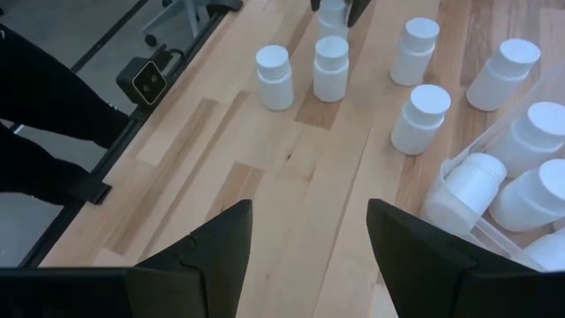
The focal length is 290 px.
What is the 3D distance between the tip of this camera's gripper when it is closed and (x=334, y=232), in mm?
181

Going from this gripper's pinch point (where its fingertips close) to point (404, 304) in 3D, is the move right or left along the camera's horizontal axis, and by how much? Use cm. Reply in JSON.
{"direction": "right", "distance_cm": 2.3}

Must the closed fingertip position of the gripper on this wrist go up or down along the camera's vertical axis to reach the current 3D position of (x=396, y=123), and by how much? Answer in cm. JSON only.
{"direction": "up", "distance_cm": 5.8}

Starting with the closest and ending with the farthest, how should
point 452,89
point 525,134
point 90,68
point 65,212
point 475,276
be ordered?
1. point 475,276
2. point 525,134
3. point 65,212
4. point 452,89
5. point 90,68

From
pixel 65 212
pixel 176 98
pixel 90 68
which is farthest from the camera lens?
pixel 90 68

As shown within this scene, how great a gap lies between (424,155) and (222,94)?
0.851 feet

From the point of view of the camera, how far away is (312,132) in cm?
34.0

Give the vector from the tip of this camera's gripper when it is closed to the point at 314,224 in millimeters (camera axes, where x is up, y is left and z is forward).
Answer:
(-45, -20, 175)

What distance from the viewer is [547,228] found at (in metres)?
0.26

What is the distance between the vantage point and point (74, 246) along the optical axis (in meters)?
0.30

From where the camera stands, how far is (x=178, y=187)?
31.9 cm

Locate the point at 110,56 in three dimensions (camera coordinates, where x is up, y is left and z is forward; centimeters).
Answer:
(66.3, 110.7, 181.4)

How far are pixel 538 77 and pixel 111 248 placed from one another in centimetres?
53.1

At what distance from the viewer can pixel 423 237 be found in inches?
2.85

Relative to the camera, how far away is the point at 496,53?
289 mm

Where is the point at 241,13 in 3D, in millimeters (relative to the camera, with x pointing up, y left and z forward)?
(242, 70, 469)

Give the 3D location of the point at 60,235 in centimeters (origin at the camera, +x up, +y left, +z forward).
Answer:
(-8.0, 24.0, 30.4)

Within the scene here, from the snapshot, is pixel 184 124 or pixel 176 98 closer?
pixel 184 124

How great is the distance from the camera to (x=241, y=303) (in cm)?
25.5

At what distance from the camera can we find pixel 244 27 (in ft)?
1.48

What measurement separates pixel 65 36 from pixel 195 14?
1047 mm

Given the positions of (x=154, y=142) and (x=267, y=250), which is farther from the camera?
(x=154, y=142)

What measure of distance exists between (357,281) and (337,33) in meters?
0.31

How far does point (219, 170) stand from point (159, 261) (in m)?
0.27

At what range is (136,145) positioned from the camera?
0.35 meters

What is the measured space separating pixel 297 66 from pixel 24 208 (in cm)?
157.3

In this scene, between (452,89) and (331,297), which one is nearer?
(331,297)
